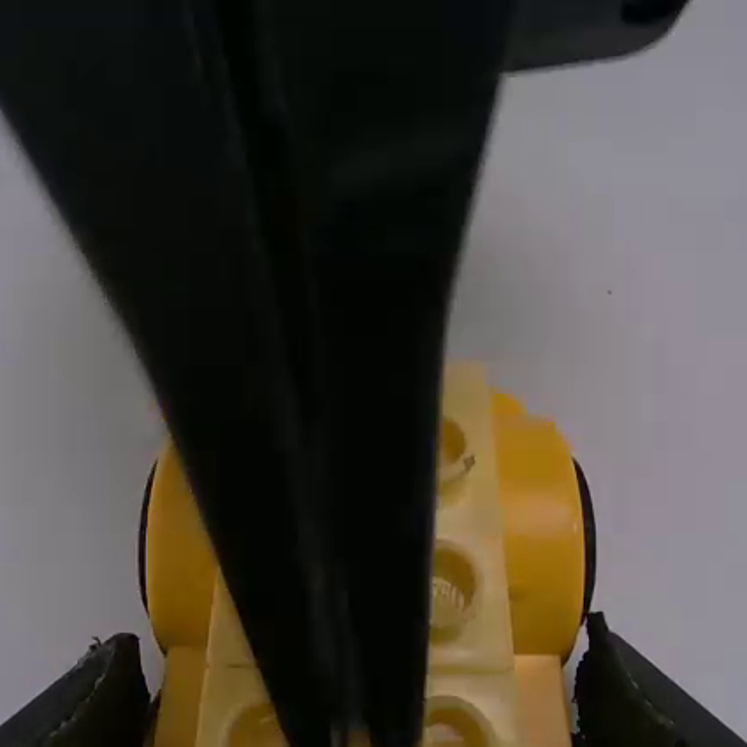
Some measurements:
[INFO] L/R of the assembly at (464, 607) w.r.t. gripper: right
